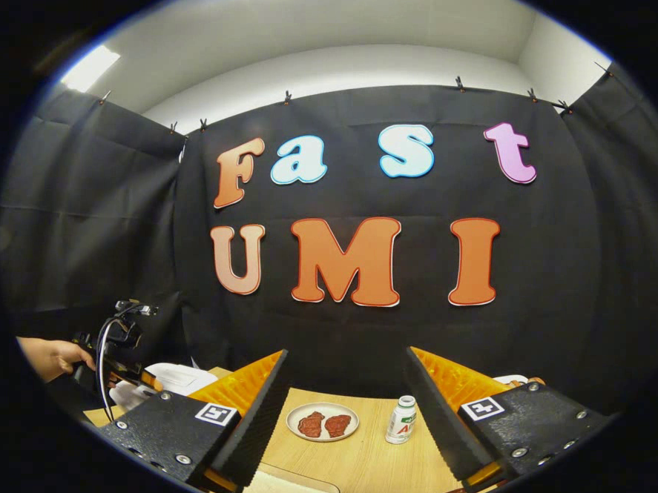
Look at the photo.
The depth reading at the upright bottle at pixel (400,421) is 355 millimetres.
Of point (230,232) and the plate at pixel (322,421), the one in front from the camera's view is the plate at pixel (322,421).
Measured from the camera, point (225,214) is 915 millimetres away.
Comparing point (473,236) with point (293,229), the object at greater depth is point (293,229).
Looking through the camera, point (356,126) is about 770 millimetres away.
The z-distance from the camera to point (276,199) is 842 millimetres.
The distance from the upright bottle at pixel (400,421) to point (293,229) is 714 millimetres.
